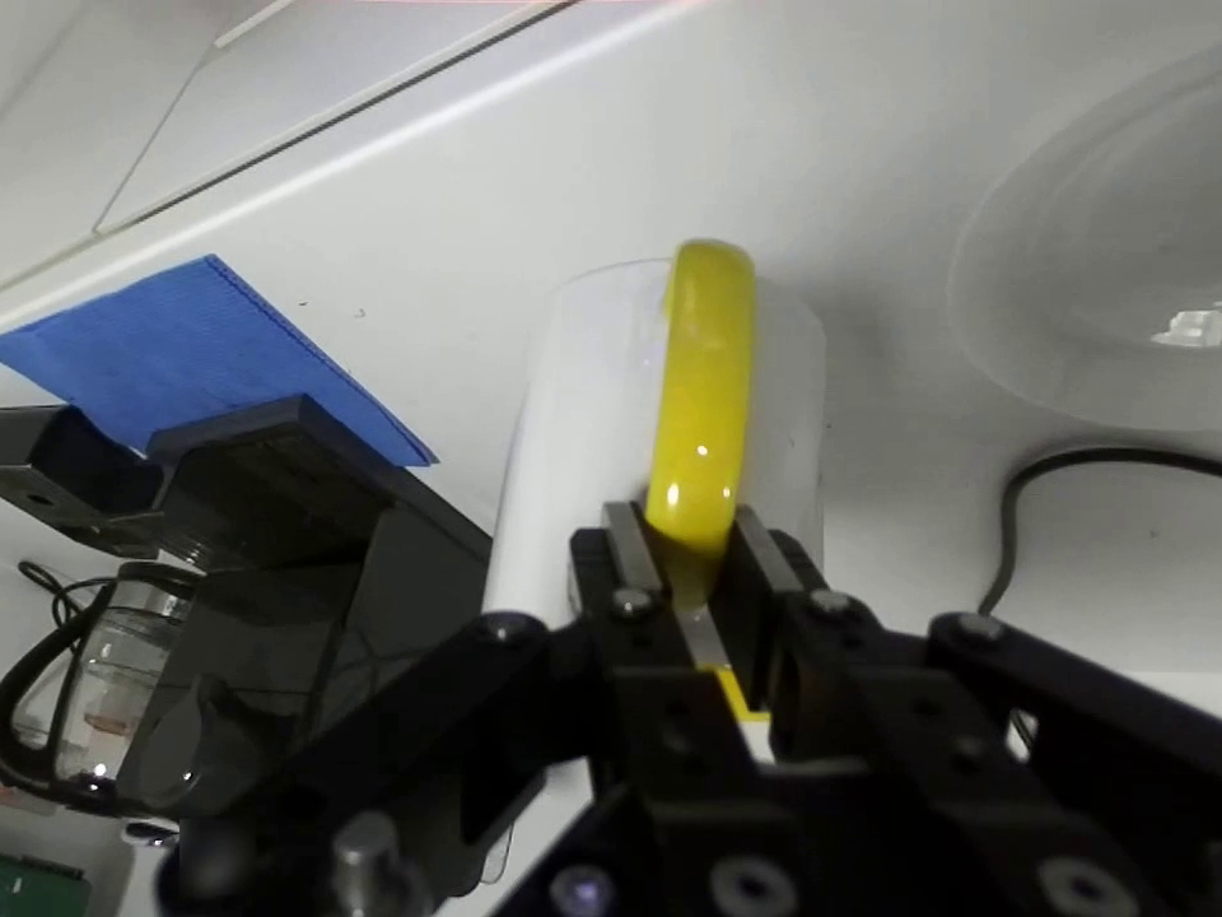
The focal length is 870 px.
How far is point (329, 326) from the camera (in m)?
0.465
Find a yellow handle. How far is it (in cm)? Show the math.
Pixel: (709, 303)
Edge pixels: (659, 415), (746, 423)
Span in pixels = √((746 − 659)² + (423 − 415)²) = 87 px
Real span ≈ 1.6 cm
Depth = focal length × real span / span in pixels = 870 × 1.6 / 87 = 16.0 cm
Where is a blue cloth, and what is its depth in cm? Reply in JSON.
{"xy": [178, 352], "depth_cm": 52.1}
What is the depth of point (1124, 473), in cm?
41.8
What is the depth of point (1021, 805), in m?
0.079
